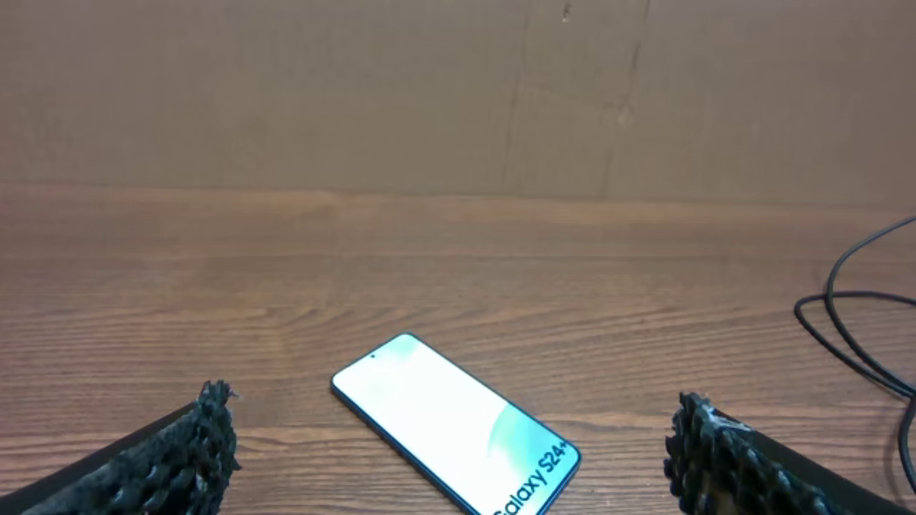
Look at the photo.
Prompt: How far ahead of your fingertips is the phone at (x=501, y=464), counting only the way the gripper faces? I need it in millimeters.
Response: 119 mm

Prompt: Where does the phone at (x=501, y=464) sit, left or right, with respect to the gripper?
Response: right

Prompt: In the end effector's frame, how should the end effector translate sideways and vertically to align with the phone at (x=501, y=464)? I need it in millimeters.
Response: right: 25 mm, down: 154 mm

